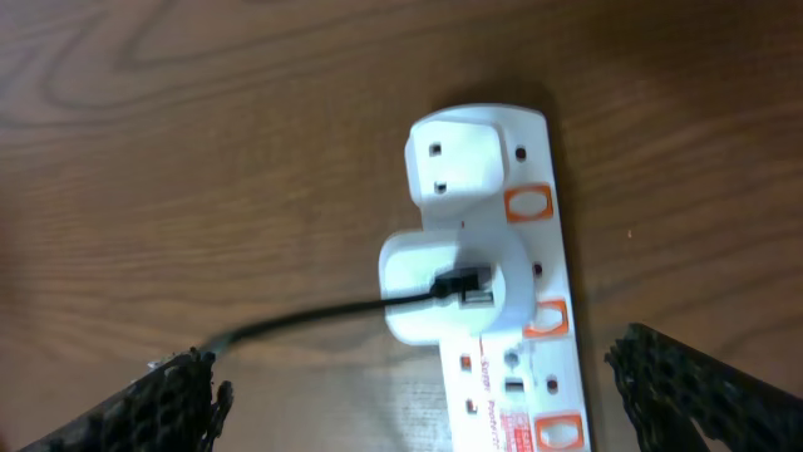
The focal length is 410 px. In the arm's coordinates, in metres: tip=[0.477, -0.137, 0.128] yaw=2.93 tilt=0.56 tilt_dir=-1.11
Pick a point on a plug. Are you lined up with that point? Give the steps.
Plug: at (456, 152)
Spot straight below the gripper: (468, 309)
Gap right in the image ≈ -0.012 m
Gap up in the image ≈ 0.069 m
Image right, in the arm's axes = (cos(yaw), sin(yaw)) = (cos(2.93), sin(2.93)) = (-0.978, 0.210)
Image up, in the arm's axes = (-sin(yaw), cos(yaw)) = (-0.210, -0.978)
Move = gap right * image right + gap up * image up = -0.012 * (-0.978, 0.210) + 0.069 * (-0.210, -0.978) = (-0.003, -0.070) m
Target = tip + move = (0.477, -0.137) + (-0.003, -0.070) = (0.474, -0.207) m
Length of the move = sqrt((-0.003)^2 + (-0.070)^2) = 0.070 m
Lined up (within 0.02 m)? 0.070 >= 0.02, so no
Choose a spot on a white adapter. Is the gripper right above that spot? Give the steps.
White adapter: at (422, 252)
Spot straight below the gripper: (468, 309)
Gap right in the image ≈ -0.020 m
Gap up in the image ≈ 0.022 m
Image right, in the arm's axes = (cos(yaw), sin(yaw)) = (cos(2.93), sin(2.93)) = (-0.978, 0.210)
Image up, in the arm's axes = (-sin(yaw), cos(yaw)) = (-0.210, -0.978)
Move = gap right * image right + gap up * image up = -0.020 * (-0.978, 0.210) + 0.022 * (-0.210, -0.978) = (0.015, -0.026) m
Target = tip + move = (0.477, -0.137) + (0.015, -0.026) = (0.492, -0.163) m
Length of the move = sqrt(0.015^2 + (-0.026)^2) = 0.030 m
Lined up (within 0.02 m)? 0.030 >= 0.02, so no
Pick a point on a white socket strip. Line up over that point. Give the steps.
White socket strip: at (511, 364)
Spot straight below the gripper: (468, 309)
Gap right in the image ≈ 0.014 m
Gap up in the image ≈ -0.033 m
Image right, in the arm's axes = (cos(yaw), sin(yaw)) = (cos(2.93), sin(2.93)) = (-0.978, 0.210)
Image up, in the arm's axes = (-sin(yaw), cos(yaw)) = (-0.210, -0.978)
Move = gap right * image right + gap up * image up = 0.014 * (-0.978, 0.210) + (-0.033) * (-0.210, -0.978) = (-0.007, 0.035) m
Target = tip + move = (0.477, -0.137) + (-0.007, 0.035) = (0.470, -0.102) m
Length of the move = sqrt((-0.007)^2 + 0.035^2) = 0.036 m
Lined up before the move (within 0.02 m)? 0.036 >= 0.02, so no
